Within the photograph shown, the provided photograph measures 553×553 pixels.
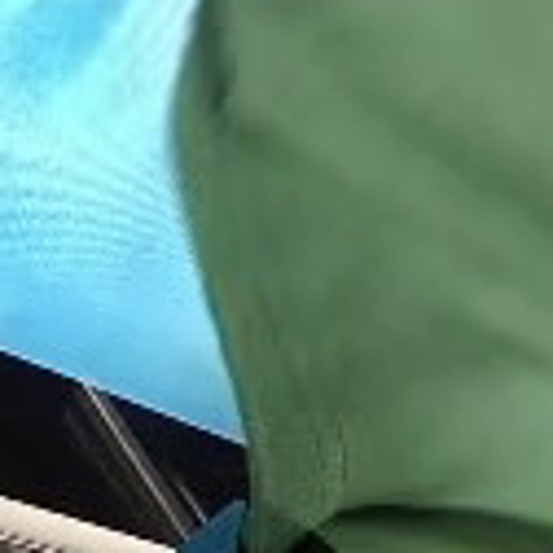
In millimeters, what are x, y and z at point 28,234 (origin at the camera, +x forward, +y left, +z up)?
(253, 60, 10)

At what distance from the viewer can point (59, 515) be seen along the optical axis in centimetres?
27.8

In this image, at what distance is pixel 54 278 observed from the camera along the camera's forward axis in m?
0.260

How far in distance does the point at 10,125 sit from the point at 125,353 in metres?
0.066

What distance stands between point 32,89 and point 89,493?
10.8 centimetres

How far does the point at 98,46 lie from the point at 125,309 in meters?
0.066

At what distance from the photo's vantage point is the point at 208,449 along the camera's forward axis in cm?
29.2

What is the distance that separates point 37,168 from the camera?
0.810 feet

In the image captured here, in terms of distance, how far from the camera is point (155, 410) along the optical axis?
0.281 m

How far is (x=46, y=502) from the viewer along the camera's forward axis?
0.275 meters

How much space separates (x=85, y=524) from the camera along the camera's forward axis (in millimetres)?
282

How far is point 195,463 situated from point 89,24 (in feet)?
0.399

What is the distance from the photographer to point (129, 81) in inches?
9.73

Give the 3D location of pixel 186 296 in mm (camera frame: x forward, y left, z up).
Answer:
(273, 23, -5)

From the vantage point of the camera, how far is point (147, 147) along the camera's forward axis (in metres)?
0.254

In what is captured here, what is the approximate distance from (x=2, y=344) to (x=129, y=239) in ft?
0.134

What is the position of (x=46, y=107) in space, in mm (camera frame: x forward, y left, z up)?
(243, 53, 39)

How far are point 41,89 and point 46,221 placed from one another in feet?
0.104
